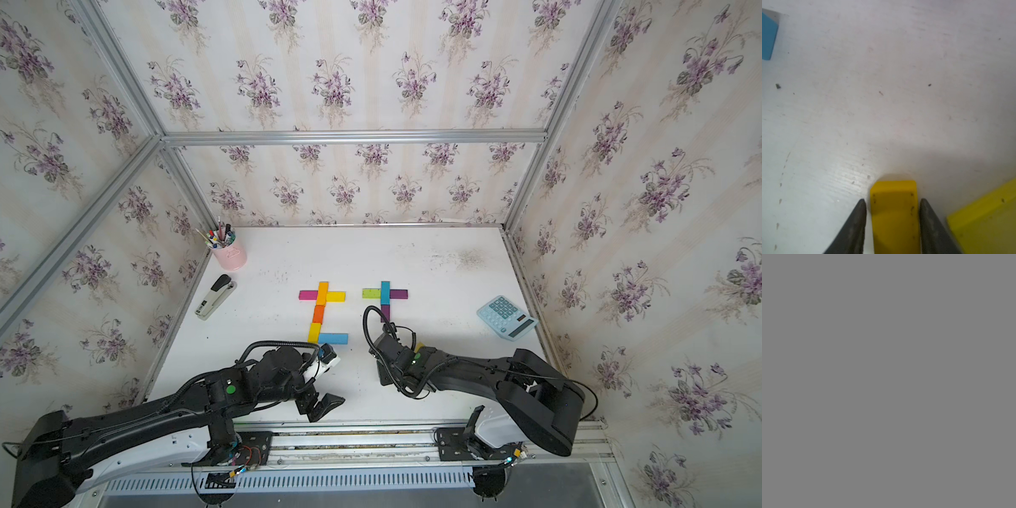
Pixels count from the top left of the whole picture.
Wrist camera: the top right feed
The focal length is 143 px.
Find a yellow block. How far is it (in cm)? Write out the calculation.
Position in the image: (894, 219)
Opposite edges: (872, 219), (918, 216)
Apparent span = sqrt((918 - 872)**2 + (219 - 216)**2) = 46 px
Real span ~ 2.7 cm
Distance from the camera = focal length * real span / apparent span = 143 * 2.7 / 46 = 8.4 cm
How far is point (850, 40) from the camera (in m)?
0.10
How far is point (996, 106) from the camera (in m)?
0.09
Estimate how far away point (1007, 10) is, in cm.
8.6
